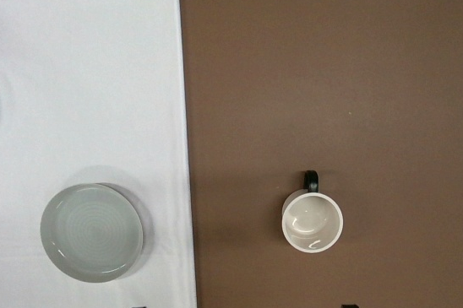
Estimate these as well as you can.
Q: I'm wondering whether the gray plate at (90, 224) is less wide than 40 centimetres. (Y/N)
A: Y.
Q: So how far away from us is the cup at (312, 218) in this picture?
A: ~0.586 metres.
